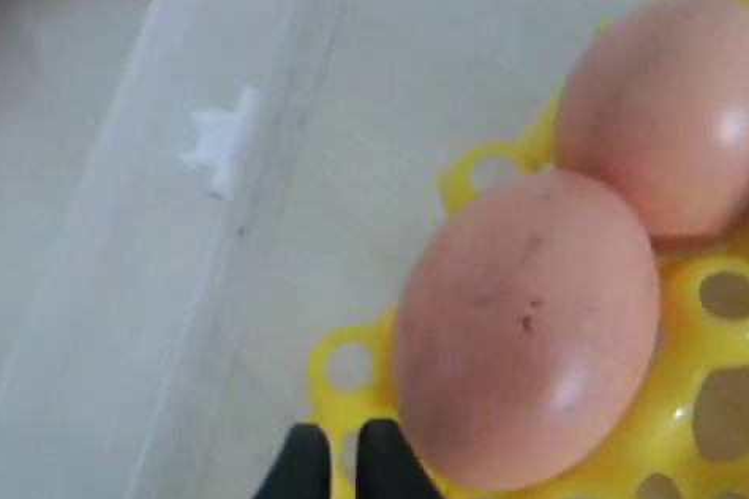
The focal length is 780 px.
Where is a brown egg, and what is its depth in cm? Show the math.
Pixel: (525, 337)
Opposite edges: (473, 486), (577, 174)
Span in pixels = sqrt((577 - 473)**2 + (486 - 174)**2) = 329 px
Physical span ~ 5.5 cm
Distance from the camera = focal length * physical span / span in pixels = 780 * 5.5 / 329 = 13.0 cm
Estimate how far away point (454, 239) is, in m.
0.13
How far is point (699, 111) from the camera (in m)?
0.13
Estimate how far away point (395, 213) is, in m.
0.21
